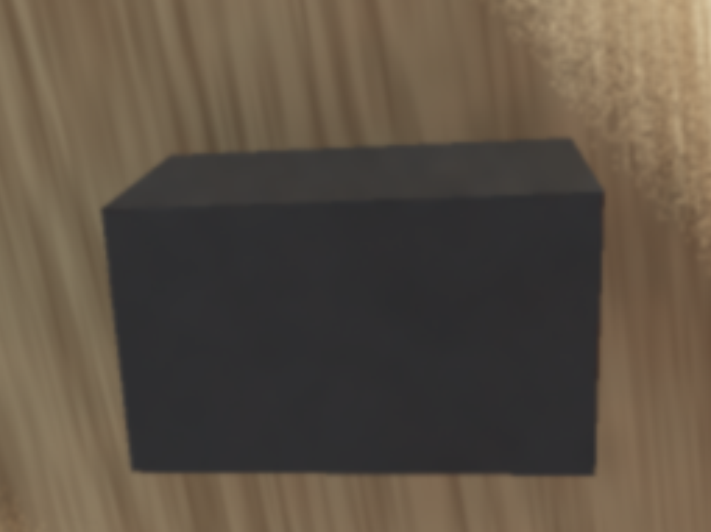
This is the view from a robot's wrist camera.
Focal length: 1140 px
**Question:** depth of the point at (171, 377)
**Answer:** ~10.7 in

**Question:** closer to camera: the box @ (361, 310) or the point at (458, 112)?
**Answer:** the box @ (361, 310)

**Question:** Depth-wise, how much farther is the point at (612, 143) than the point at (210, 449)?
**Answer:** ~1.8 in

